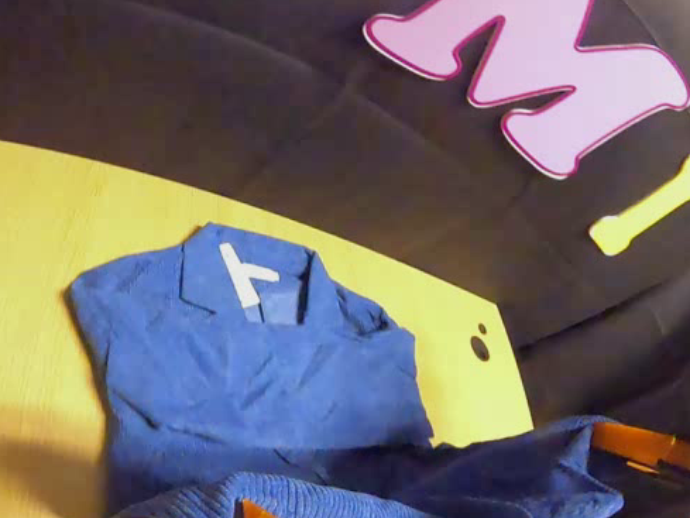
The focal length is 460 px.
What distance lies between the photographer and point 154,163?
54.9cm

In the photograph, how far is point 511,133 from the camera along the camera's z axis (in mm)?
539

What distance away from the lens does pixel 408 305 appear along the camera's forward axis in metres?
0.722

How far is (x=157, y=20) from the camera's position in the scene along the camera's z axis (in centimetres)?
36.8

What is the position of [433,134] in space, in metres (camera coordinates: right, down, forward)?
(0.118, -0.179, 0.547)

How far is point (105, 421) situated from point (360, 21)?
1.636 feet

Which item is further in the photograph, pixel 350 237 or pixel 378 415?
pixel 350 237

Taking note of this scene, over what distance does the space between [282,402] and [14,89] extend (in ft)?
1.653

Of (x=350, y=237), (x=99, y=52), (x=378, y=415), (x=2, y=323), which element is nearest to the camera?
(x=2, y=323)

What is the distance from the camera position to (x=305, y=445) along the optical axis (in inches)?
15.75

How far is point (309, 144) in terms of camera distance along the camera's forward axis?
55.2cm

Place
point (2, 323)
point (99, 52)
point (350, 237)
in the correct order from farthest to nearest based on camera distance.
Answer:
point (350, 237) > point (99, 52) > point (2, 323)

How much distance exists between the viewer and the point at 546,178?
0.617 m

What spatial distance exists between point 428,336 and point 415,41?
484 millimetres

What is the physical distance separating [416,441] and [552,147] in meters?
0.462

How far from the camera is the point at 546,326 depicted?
1021 mm

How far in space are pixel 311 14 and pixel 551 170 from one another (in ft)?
1.275

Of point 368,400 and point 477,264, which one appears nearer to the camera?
point 368,400

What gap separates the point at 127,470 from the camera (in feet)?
0.931

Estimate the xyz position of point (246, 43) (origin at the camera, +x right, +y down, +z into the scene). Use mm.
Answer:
(-81, -259, 415)

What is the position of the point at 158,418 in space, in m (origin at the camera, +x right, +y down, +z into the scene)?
(-0.150, 0.146, 0.322)

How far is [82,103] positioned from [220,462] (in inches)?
18.52

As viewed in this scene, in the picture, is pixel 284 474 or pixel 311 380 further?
pixel 311 380
